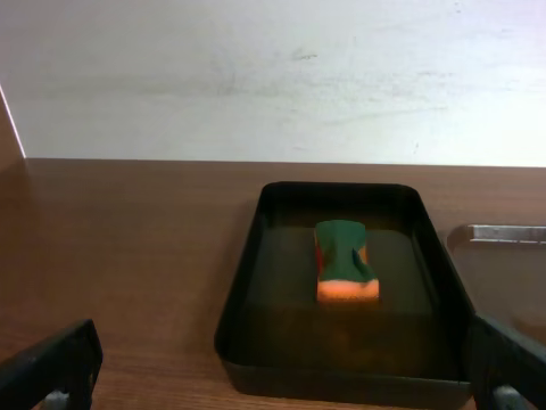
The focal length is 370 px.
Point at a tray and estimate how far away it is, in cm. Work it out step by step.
Position in the image: (370, 354)
Edge pixels: (230, 291), (465, 297)
Apparent size = √((465 − 230)² + (297 − 291)²) = 235 px
True size ≈ 19.2 cm
Depth = focal length × true size ÷ apparent size = 370 × 19.2 ÷ 235 = 30.2 cm
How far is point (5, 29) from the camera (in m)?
0.572
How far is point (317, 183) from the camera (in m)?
0.464
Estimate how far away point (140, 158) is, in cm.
65.4
